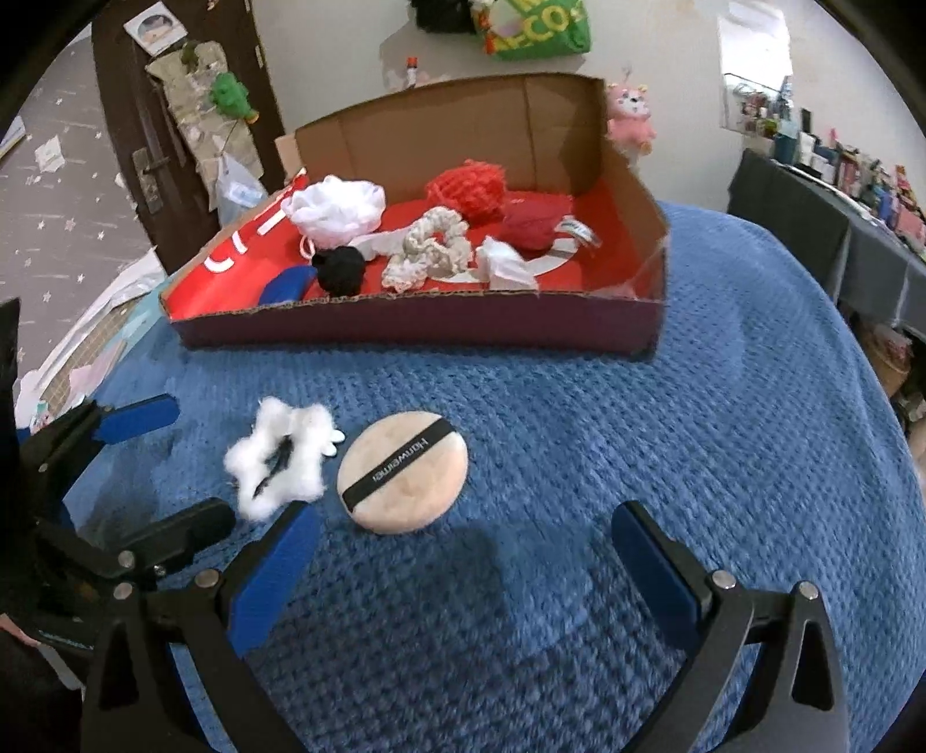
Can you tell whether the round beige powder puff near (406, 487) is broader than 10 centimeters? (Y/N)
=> N
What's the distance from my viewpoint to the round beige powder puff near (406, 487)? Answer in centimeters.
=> 12.7 centimeters
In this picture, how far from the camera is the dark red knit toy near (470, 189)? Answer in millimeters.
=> 256 millimeters
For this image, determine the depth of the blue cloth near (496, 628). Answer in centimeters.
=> 9.8 centimeters
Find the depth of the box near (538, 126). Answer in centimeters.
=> 26.8 centimeters
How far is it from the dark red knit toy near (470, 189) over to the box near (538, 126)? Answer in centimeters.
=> 12.0 centimeters
